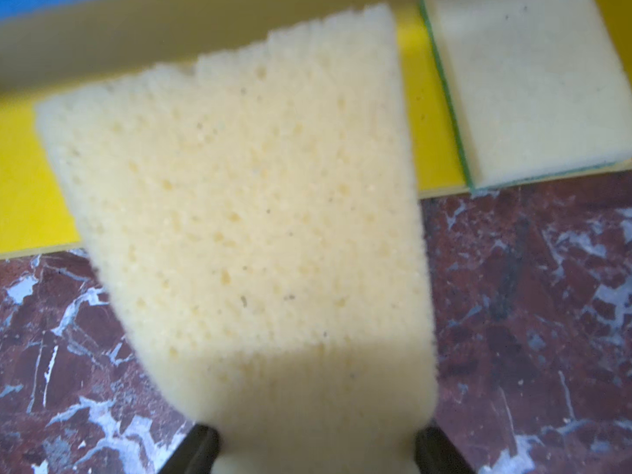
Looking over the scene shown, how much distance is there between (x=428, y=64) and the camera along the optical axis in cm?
16.9

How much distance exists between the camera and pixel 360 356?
0.065m

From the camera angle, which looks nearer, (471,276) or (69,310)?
(471,276)

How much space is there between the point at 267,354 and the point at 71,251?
191mm

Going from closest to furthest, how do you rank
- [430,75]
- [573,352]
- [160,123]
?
[160,123] → [573,352] → [430,75]

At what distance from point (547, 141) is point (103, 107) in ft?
0.541

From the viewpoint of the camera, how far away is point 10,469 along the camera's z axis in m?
0.166

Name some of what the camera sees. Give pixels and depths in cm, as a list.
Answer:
- green-backed sponge [258,227]: 5.9 cm

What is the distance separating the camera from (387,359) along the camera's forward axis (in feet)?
0.215

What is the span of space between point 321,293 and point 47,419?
0.211 meters

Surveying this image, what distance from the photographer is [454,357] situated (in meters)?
0.150

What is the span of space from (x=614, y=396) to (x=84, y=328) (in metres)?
0.283

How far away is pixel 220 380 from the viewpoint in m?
0.064

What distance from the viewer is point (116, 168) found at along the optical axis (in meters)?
0.057

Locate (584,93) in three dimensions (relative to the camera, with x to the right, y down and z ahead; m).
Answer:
(0.122, -0.061, 0.135)

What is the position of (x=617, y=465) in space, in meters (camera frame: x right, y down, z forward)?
(0.136, 0.096, 0.135)

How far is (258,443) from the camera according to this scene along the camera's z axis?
0.068 m

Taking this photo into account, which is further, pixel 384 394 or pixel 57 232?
pixel 57 232
